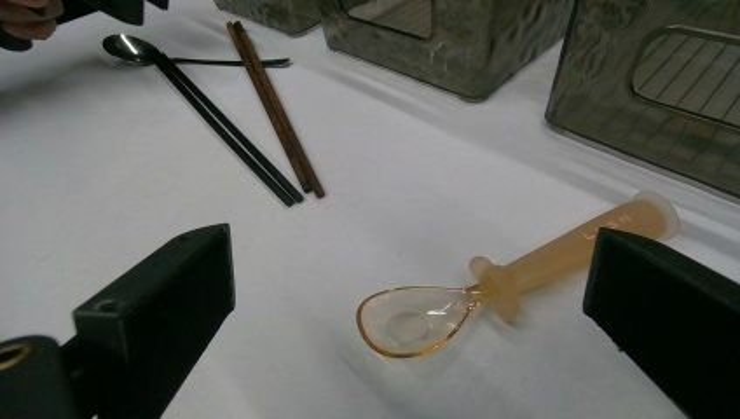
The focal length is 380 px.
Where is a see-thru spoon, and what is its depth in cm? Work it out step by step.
Position in the image: (412, 318)
Edges: (364, 338), (677, 219)
Span in the image = sqrt((677 - 364)^2 + (338 - 219)^2) = 335 px
Physical span ≈ 13.7 cm
Distance = focal length * physical span / span in the image = 380 * 13.7 / 335 = 15.5 cm
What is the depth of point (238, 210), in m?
0.199
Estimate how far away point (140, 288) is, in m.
0.061
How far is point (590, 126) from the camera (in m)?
0.189
